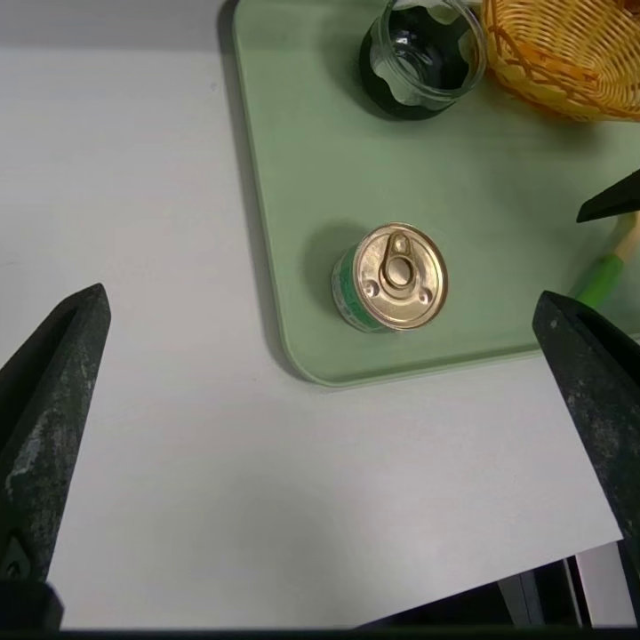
The can @ 390,278 — how wide is it in reality?
Answer:
Around 70 millimeters
